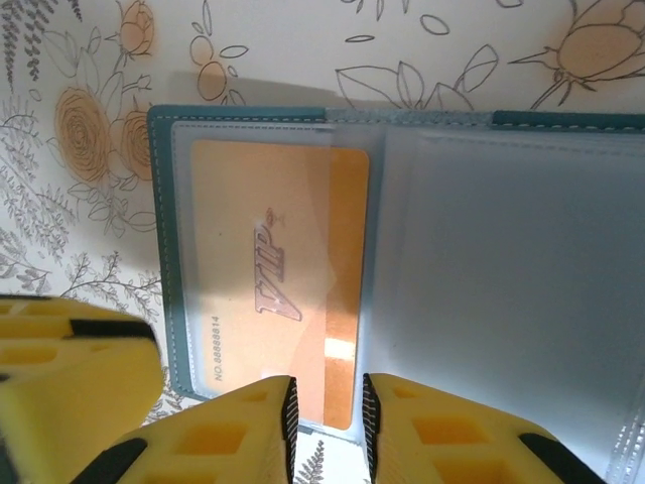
The card holder at (164, 243) closer than 190 millimeters to the lens? Return JSON.
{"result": true}
distance the card holder at (164, 243) and the point at (456, 184)
(Unit: mm) Return JSON.
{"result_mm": 93}
Which is the more faraway one, the point at (597, 465) or the orange credit card at (273, 292)? Return JSON.
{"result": "orange credit card at (273, 292)"}
Please report the distance between the lens and the point at (212, 131). (Unit: mm) Return JSON.
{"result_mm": 112}
How far away from the viewer does the point at (456, 184) sit (mm)? Return JSON.
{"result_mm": 86}
Would you say the point at (20, 84) is behind the point at (581, 343), depth-wise, from the camera's view? Return JSON.
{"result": true}
Compared with the point at (625, 208), is the point at (209, 214) closer to the camera? Return JSON.
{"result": false}
